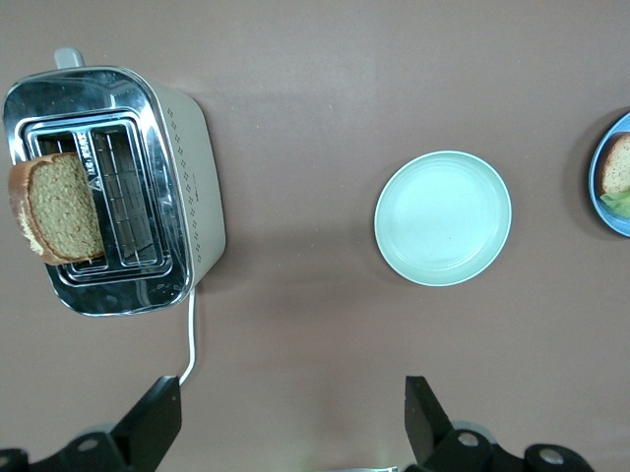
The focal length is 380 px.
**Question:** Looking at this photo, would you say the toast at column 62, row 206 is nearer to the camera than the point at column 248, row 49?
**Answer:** yes

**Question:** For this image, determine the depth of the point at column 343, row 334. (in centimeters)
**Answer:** 61.4

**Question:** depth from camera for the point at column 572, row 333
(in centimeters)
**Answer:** 62.0

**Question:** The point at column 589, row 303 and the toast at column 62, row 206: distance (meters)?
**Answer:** 0.736

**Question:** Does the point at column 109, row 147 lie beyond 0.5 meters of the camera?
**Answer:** no

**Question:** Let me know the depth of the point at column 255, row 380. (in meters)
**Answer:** 0.630

